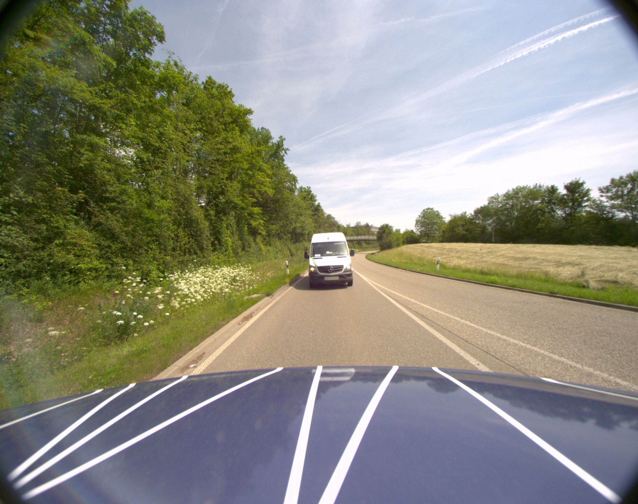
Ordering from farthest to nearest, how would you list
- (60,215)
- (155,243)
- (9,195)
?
(155,243) → (60,215) → (9,195)

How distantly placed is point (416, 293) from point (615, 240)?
42.0 meters

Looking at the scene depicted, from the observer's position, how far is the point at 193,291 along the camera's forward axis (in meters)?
7.43

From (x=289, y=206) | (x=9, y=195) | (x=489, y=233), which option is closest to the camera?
(x=9, y=195)

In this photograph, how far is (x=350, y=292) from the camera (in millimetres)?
9241

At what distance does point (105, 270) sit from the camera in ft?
21.4

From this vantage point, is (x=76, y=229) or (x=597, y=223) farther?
(x=597, y=223)

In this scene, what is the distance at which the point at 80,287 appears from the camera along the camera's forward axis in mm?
5815

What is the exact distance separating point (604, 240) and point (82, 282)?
52.4 meters

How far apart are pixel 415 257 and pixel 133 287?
24.6m

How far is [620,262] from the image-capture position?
11210 mm

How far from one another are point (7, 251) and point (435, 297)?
11.1m

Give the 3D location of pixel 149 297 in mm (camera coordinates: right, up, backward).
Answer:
(-5169, -1287, -6765)

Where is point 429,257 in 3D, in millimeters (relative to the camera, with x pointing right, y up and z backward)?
(12327, -284, -25202)

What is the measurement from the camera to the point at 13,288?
4.76 m

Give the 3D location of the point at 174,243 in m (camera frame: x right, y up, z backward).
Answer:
(-6.01, 0.47, -9.22)

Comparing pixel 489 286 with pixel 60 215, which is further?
pixel 489 286

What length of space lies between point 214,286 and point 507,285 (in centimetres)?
1187

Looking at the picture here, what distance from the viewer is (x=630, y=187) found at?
30.2 m

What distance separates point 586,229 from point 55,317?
2159 inches

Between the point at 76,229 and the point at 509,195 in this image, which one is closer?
the point at 76,229

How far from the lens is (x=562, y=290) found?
820 centimetres

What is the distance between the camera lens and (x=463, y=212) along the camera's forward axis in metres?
74.3
